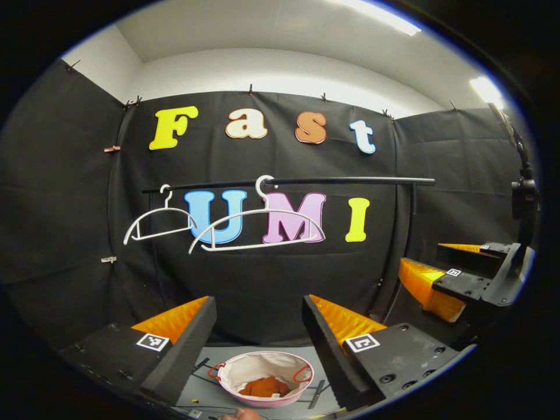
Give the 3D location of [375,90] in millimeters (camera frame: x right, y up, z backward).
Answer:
(952, 1275, -1241)

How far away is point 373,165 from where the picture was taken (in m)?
1.142

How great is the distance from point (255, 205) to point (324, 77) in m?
1.336

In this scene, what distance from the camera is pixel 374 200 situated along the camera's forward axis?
3.757ft

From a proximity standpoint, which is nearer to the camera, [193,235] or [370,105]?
[193,235]

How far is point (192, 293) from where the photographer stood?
95.3 centimetres

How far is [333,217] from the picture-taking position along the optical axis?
1.082 meters

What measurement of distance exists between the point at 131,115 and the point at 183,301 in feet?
4.924

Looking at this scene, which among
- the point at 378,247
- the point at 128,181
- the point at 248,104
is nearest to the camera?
the point at 128,181

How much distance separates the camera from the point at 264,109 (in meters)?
1.029

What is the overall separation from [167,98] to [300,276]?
1.608m

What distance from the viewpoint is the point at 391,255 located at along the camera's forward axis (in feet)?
3.953

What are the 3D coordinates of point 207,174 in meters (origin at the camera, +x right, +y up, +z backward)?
(-0.400, 0.226, -0.965)

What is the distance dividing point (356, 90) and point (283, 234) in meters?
1.492

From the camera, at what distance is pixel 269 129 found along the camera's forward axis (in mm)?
1032

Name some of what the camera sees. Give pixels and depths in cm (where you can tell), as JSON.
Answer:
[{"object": "black rail", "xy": [295, 181], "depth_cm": 46.0}, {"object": "orange garment", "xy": [263, 385]}]

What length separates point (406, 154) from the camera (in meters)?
1.106

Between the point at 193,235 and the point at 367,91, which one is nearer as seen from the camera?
the point at 193,235
